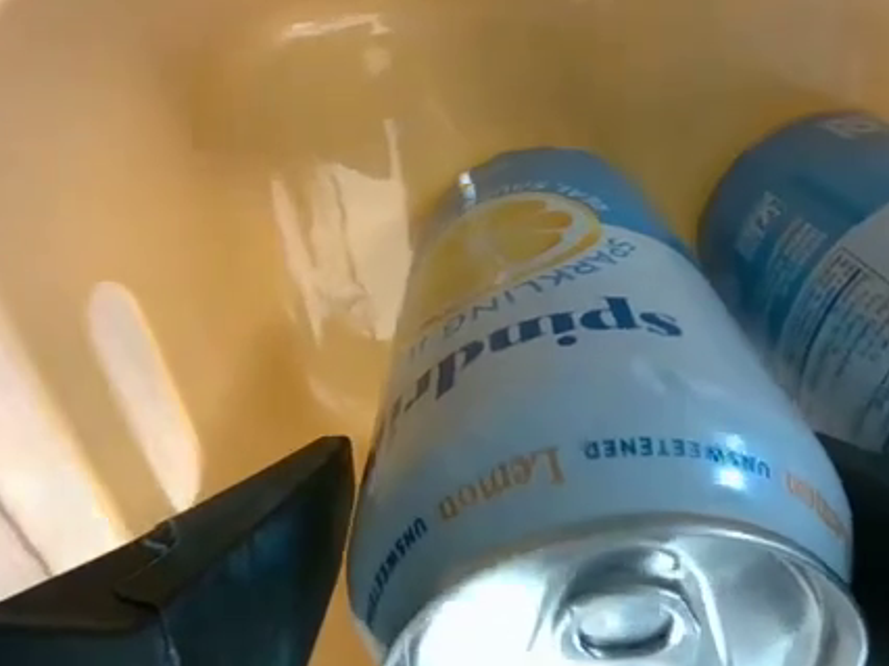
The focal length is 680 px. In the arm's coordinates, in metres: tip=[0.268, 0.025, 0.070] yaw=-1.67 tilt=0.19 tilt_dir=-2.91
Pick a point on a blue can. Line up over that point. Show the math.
Blue can: at (577, 401)
Where the gripper would land: (589, 474)
Error right in the image ≈ -0.006 m
Error up in the image ≈ 0.031 m
Image right, in the arm's axes = (cos(yaw), sin(yaw)) = (cos(-1.67), sin(-1.67)) = (-0.099, -0.995)
Image up, in the arm's axes = (-sin(yaw), cos(yaw)) = (0.995, -0.099)
Move = error right × image right + error up × image up = -0.006 × (-0.099, -0.995) + 0.031 × (0.995, -0.099) = (0.031, 0.003) m
Goal = tip + move = (0.268, 0.025) + (0.031, 0.003) = (0.299, 0.028) m
Length of the move = √(0.031² + 0.003²) = 0.031 m
Already lined up (within 0.02 m)? 0.031 ≥ 0.02, so no
